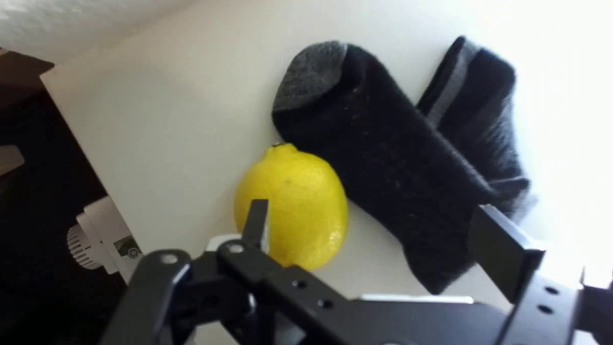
Prompt: How far back from the lens is pixel column 441, row 82?
Response: Pixel column 441, row 82 sits about 23.5cm away.

Prompt: What is the distance between the camera and pixel column 59, row 281?
Response: Close to 100.0cm.

Prompt: closer to camera: pixel column 567, row 264 or pixel column 446, row 199?
Response: Pixel column 567, row 264 is closer.

Prompt: Please determine how far apart pixel column 487, row 286 and pixel column 446, row 199 are.
Response: 9.7cm

Prompt: how far away is pixel column 487, row 286 from the camera in this shot
Response: Close to 26.7cm.

Prompt: Distance from camera: which is greater, pixel column 446, row 276 or pixel column 92, row 218?
Response: Pixel column 92, row 218.

